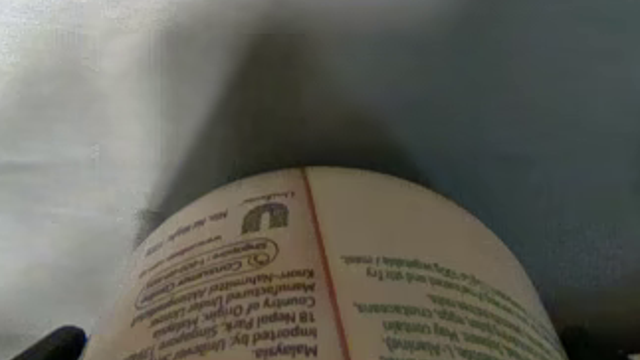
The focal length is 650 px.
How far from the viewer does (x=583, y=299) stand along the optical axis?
4.52 inches

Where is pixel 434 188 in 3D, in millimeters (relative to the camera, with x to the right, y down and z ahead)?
(18, 1, 104)

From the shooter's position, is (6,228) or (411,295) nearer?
(411,295)

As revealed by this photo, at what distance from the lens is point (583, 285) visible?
0.371ft

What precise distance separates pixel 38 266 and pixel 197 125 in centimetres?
4.1

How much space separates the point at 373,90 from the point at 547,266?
0.146 ft

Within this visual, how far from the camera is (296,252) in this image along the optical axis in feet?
0.249

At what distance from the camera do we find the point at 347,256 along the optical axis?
7.5 centimetres

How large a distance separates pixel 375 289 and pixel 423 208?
2.0cm

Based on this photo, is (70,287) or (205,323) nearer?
(205,323)

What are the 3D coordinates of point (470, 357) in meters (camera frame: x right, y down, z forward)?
(0.015, 0.018, 0.067)

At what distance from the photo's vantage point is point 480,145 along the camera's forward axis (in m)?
0.099

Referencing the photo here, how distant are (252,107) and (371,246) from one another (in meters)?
0.032

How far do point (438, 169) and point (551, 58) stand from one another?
2.4cm

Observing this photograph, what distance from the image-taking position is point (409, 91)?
3.74 inches

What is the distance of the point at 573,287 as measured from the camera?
0.113 meters

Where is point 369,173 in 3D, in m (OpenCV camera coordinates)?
(0.007, -0.001, 0.095)

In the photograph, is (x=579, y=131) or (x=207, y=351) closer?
(x=207, y=351)

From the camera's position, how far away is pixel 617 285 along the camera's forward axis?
11.3 centimetres

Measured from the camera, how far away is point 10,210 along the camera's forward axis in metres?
0.107

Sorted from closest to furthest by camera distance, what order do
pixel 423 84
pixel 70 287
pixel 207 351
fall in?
1. pixel 207 351
2. pixel 423 84
3. pixel 70 287

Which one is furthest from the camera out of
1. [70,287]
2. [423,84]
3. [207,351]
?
[70,287]

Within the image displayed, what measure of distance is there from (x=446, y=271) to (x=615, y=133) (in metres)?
0.040
